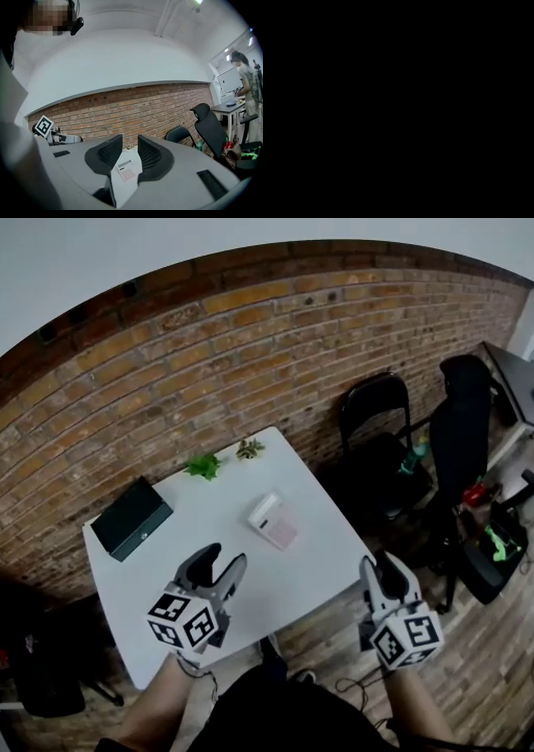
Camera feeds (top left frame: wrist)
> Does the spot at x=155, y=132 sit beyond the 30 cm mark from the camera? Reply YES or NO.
YES
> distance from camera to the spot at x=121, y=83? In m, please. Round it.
Its depth is about 0.63 m.
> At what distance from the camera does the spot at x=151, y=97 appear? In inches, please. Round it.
Looks like 31 in.
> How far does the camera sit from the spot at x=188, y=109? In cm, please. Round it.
Approximately 85 cm.
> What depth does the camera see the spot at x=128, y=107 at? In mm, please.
Around 731 mm.
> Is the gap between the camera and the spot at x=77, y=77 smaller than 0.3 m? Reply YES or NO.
NO
